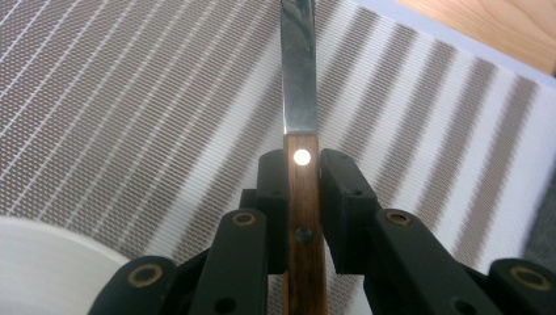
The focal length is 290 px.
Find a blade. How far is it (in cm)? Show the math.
Position in the image: (302, 42)
Edges: (283, 67), (315, 66)
Size in the image = √((315 - 283)² + (67 - 66)²) = 32 px
True size ≈ 1.1 cm
Depth = focal length · true size / size in the image = 290 · 1.1 / 32 = 10.0 cm
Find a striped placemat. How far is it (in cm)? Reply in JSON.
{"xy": [142, 95], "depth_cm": 14.0}
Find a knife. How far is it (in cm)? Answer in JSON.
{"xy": [303, 298], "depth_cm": 8.4}
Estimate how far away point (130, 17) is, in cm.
15.0
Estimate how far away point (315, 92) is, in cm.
9.6
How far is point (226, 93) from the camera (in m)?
0.142
